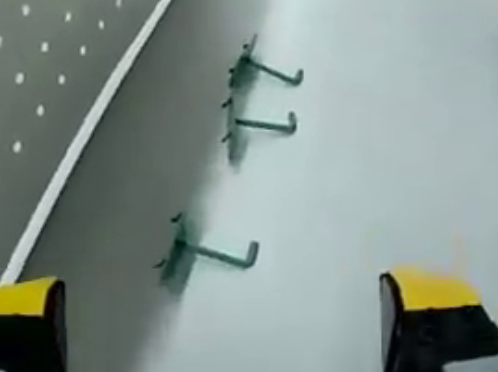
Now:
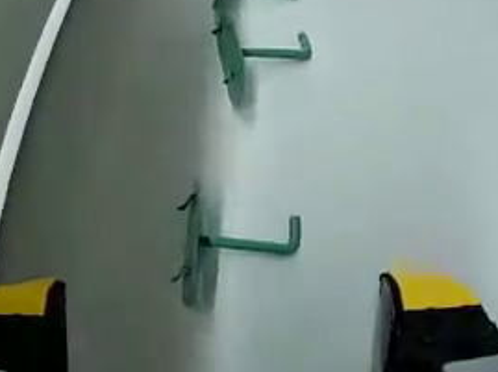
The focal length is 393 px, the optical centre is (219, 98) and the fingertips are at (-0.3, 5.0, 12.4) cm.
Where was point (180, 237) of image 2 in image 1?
[169, 240]
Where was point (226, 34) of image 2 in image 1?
[230, 108]
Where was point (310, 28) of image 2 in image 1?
[300, 109]
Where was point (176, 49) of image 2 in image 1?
[195, 113]
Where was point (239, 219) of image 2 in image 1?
[214, 236]
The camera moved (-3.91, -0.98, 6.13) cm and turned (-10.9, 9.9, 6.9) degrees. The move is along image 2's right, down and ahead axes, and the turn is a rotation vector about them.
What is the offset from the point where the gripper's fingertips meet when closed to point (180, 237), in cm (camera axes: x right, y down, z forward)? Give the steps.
In image 1: (169, 240)
Lens distortion: small
Corrected for the turn = (169, 240) rotated by (10.9, -9.9, -6.9) degrees = (115, 172)
Parallax in x = 115 - 180 = -65 px
Pixels from centre = 115 - 219 = -104 px
Depth = (focal length * move right - pixels from centre * move ahead) / parallax = (393 * (-3.91) - (-104) * 6.13) / (-65) = (-1536.63 - (-637.52)) / (-65) = -899.11 / (-65) = 13.8 cm
Right of the camera: about -1.5 cm
Down from the camera: about 5.2 cm
From the fingertips = (right, down, depth) - fingertips = (-1.5, 5.2, 13.8) - (-0.3, 5.0, 12.4) = (-1.2, 0.2, 1.4) cm
Would the fingertips close on that exact spot? maybe
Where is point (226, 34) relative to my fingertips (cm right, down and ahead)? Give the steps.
In image 1: (230, 108)
Lens distortion: small
Corrected for the turn = (230, 108) rotated by (10.9, -9.9, -6.9) degrees = (158, 35)
Parallax in x = 158 - 226 = -68 px
Pixels from centre = 158 - 219 = -61 px
Depth = (focal length * move right - pixels from centre * move ahead) / parallax = (393 * (-3.91) - (-61) * 6.13) / (-68) = (-1536.63 - (-373.93)) / (-68) = -1162.7 / (-68) = 17.1 cm
Right of the camera = (x - centre x) * depth / focal length = (226 - 219) * 17.1 / 393 = 0.3 cm
Down from the camera = (y - centre y) * depth / focal length = (34 - 98) * 17.1 / 393 = -2.8 cm
From the fingertips = (right, down, depth) - fingertips = (0.3, -2.8, 17.1) - (-0.3, 5.0, 12.4) = (0.6, -7.8, 4.7) cm
Would the fingertips close on that exact spot? no
